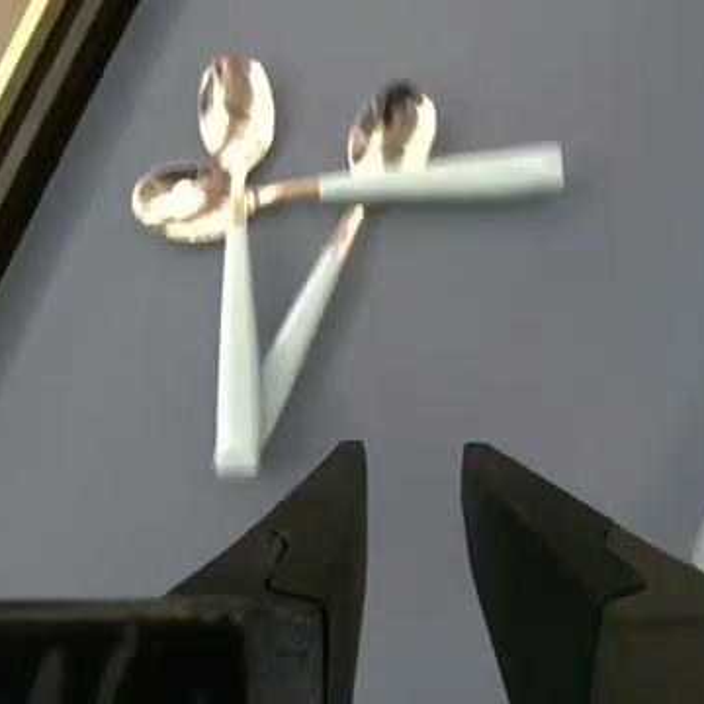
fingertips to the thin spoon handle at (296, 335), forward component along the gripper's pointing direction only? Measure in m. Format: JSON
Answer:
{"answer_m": 0.125}
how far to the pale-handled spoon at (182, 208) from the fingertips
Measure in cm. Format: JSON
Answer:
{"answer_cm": 17.1}
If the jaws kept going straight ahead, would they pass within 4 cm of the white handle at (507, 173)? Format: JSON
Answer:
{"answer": false}
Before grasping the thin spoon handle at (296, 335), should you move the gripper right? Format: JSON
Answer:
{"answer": false}
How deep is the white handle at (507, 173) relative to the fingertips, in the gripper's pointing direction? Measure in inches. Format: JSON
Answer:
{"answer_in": 5.5}
